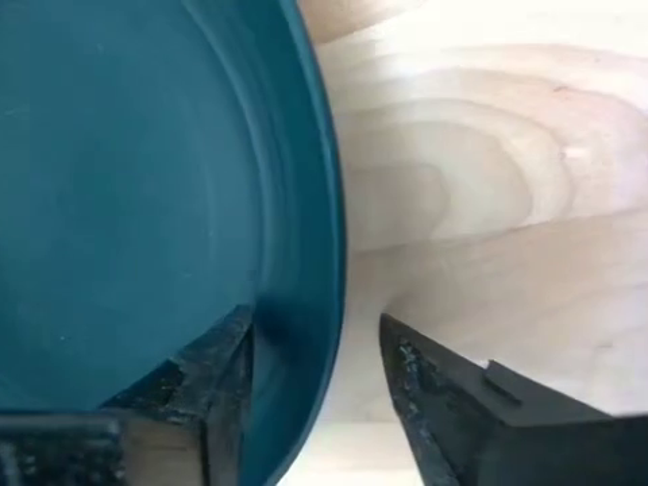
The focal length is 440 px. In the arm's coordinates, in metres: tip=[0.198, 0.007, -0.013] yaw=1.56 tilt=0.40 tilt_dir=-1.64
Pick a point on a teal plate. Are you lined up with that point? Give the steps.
Teal plate: at (88, 197)
Spot straight below the gripper: (310, 320)
Error right in the picture ≈ -0.065 m
Error up in the picture ≈ 0.025 m
Picture right, in the arm's axes = (cos(yaw), sin(yaw)) = (cos(1.56), sin(1.56)) = (0.011, 1.000)
Picture up, in the arm's axes = (-sin(yaw), cos(yaw)) = (-1.000, 0.011)
Move = error right × picture right + error up × picture up = -0.065 × (0.011, 1.000) + 0.025 × (-1.000, 0.011) = (-0.026, -0.065) m
New position = tip + move = (0.198, 0.007) + (-0.026, -0.065) = (0.172, -0.058) m
Distance to move = √((-0.026)² + (-0.065)²) = 0.070 m
Lined up (within 0.02 m)? 0.070 ≥ 0.02, so no
